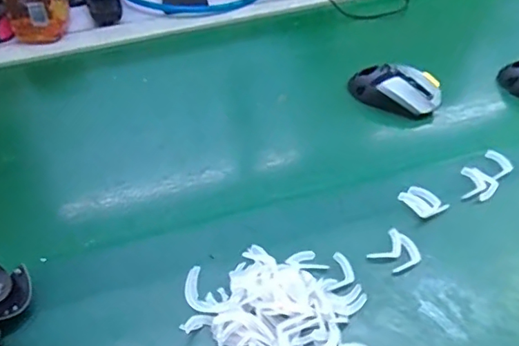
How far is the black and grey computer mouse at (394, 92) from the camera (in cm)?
66.8
